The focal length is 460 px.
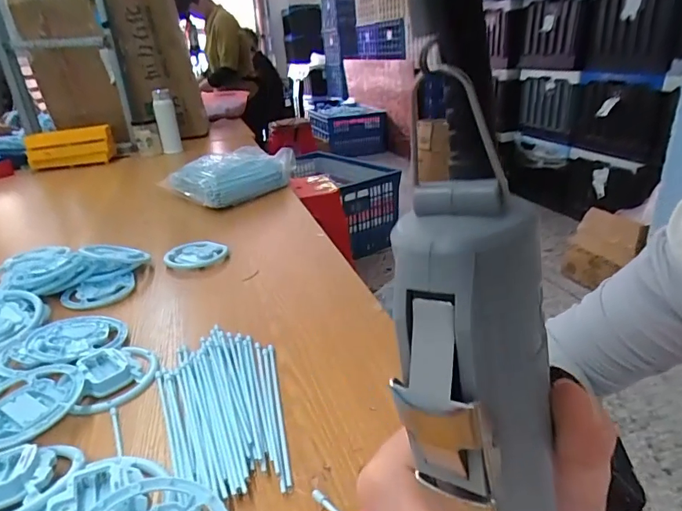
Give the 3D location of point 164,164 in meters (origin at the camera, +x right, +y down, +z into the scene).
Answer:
(-0.625, -0.322, 1.619)

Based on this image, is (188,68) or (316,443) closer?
(316,443)

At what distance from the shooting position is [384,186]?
2434 mm

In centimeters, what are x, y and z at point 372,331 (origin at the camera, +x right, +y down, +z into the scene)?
(3.8, 9.1, 55.1)

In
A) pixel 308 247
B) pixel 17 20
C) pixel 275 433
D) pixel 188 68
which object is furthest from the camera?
pixel 188 68

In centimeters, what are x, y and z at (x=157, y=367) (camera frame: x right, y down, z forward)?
(-20.5, 12.5, 50.8)

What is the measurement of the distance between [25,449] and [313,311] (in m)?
0.328

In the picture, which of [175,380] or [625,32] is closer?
[175,380]

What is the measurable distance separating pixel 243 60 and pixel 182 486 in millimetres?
2592

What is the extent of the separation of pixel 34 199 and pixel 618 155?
9.023 ft

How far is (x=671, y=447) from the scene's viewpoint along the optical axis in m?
1.234

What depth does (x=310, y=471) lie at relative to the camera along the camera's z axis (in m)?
0.374

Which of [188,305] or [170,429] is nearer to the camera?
[170,429]

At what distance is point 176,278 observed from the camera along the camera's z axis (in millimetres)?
722

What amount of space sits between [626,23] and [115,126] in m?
2.392

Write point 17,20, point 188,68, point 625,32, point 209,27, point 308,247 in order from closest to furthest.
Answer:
point 308,247 → point 17,20 → point 188,68 → point 625,32 → point 209,27

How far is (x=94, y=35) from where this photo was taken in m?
1.528

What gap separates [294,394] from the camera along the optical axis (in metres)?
0.462

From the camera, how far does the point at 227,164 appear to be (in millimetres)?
1048

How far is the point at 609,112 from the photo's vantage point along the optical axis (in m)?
2.447

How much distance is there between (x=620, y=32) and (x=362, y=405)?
2.602m

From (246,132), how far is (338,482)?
5.784 feet

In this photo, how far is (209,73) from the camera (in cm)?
256.5
